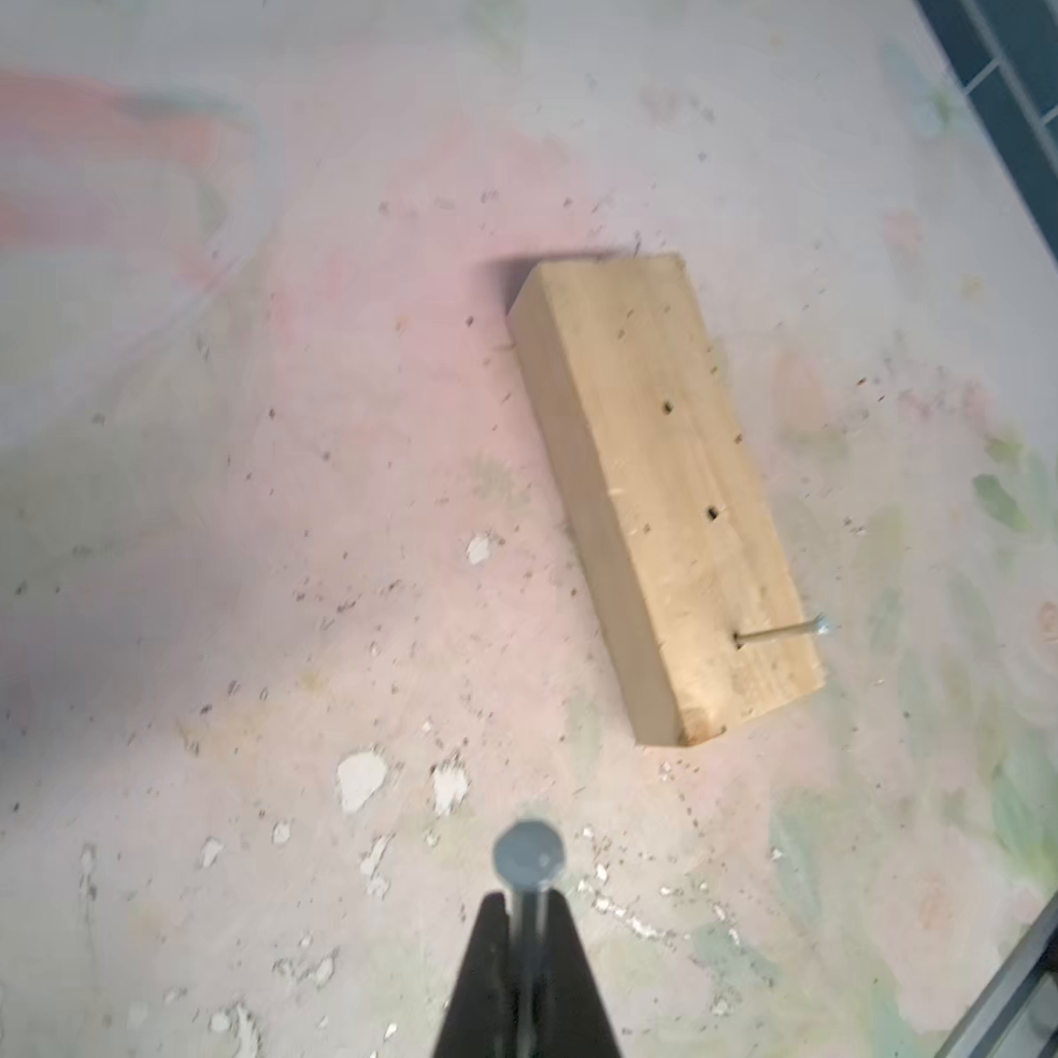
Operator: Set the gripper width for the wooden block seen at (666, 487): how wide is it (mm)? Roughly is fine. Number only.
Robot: 87
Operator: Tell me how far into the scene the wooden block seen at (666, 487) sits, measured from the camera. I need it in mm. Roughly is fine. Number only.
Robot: 256
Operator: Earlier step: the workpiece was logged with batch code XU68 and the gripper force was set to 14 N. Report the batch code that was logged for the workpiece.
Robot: XU68
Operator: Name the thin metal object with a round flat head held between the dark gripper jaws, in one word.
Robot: Nail
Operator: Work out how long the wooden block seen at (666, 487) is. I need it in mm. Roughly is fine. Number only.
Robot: 199
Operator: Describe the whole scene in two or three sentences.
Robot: A block of light wood with several small holes lies on a worn, pale surface with faded pink and green patterns and chipped white patches. A nail sticks out of one hole near the block's lower end. At the bottom of the view, a dark gripper holds another nail.
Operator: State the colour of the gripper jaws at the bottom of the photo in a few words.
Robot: Black or dark grey
